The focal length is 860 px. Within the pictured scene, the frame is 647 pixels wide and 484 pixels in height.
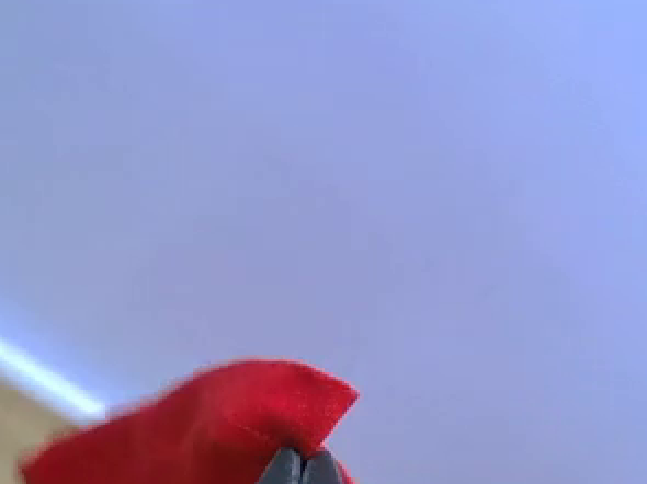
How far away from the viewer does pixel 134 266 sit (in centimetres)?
70.3

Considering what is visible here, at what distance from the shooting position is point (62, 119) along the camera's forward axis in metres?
0.643

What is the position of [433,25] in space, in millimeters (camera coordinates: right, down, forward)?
(75, -145, 609)

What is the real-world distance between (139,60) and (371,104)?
16.5 centimetres

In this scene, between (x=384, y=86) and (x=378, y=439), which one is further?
(x=378, y=439)

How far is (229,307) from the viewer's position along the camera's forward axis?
72.2cm

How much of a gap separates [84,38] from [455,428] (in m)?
0.458

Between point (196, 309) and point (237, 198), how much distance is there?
0.111m

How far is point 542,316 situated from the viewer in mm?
726

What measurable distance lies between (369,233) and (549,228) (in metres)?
0.143

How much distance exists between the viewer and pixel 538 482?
0.826 m

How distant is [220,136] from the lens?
2.128 feet

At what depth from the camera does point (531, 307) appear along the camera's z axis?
0.722 metres

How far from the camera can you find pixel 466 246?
0.693m

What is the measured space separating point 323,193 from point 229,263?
0.324ft

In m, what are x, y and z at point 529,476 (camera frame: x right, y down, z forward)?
(0.203, 0.231, 0.820)

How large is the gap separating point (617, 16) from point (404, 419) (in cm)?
38.5

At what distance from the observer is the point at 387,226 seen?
2.245 ft

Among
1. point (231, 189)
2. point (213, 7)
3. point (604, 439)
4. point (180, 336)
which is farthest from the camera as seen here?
point (604, 439)

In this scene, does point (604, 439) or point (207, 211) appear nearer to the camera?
point (207, 211)

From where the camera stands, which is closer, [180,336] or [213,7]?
[213,7]

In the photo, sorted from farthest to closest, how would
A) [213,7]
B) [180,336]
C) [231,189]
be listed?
[180,336] → [231,189] → [213,7]

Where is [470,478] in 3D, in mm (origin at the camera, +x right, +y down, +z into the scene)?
(145, 233, 822)
